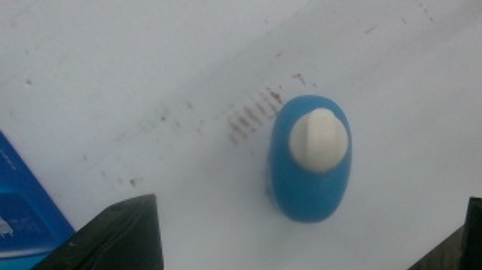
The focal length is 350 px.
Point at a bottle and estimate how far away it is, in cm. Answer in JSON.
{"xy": [310, 159], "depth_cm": 19.2}
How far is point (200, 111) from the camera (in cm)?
38.0
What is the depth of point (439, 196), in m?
0.390
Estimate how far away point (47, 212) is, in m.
0.344
